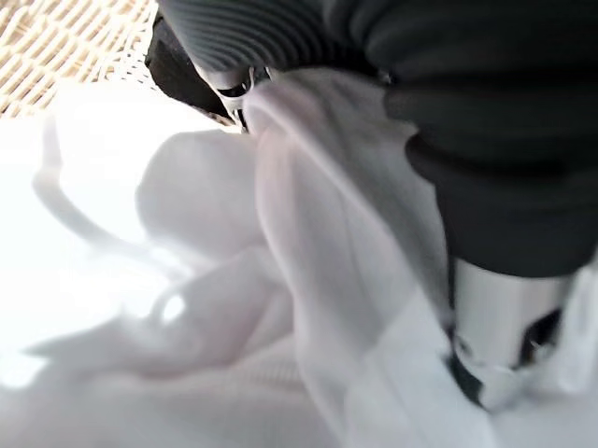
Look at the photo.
1. Does the spot at pixel x=425, y=393 lie beyond 0.045 m of the camera?
[A] No
[B] Yes
B
2. Find the depth of the spot at pixel x=536, y=356.
[A] 0.03 m
[B] 0.07 m
B
3. Please tell me the depth of the spot at pixel x=474, y=315 as seen from the camera.
[A] 0.07 m
[B] 0.11 m
A
4. Compute the depth of the spot at pixel x=448, y=225 in camera coordinates.
[A] 0.07 m
[B] 0.23 m
[C] 0.13 m
[D] 0.42 m
A
5. Along the viewing direction, how far away is the spot at pixel x=566, y=273?
[A] 0.13 m
[B] 0.06 m
[C] 0.09 m
B
6. Depth estimate for the spot at pixel x=515, y=321, please.
[A] 0.03 m
[B] 0.07 m
B
7. depth from camera for the spot at pixel x=506, y=298
[A] 0.04 m
[B] 0.12 m
[C] 0.23 m
[D] 0.07 m
D
